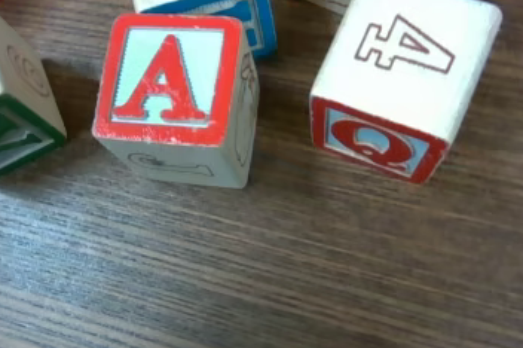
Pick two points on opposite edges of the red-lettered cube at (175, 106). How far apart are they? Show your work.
Real size ≈ 4.0 cm
Edges: (168, 181), (185, 17)
Size in the image = √((185 − 168)² + (181 − 17)²) = 165 px
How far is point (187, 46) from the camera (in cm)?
10.7
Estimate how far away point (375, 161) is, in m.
0.12
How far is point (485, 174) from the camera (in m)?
0.12
